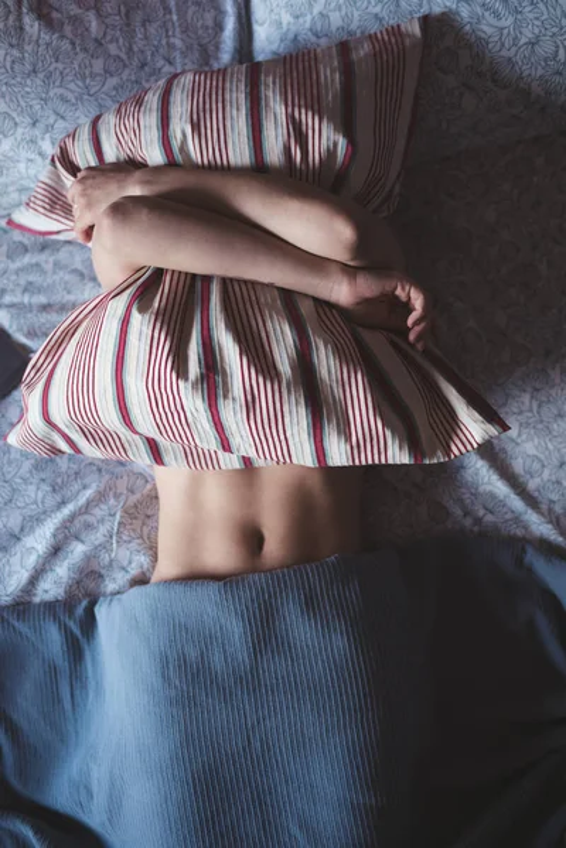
(1) Estimate depth: the pillowcase with red stripe at [256, 125].
Solution: 1.13m
(2) How far is point [522, 478] from me, looking through this camera?
Solution: 1.28m
(3) Which is farther away in this picture, point [137, 551] or point [287, 626]?
Solution: Point [137, 551]
(4) Point [95, 82]: less than 0.6m from camera? Yes or no?
Solution: No
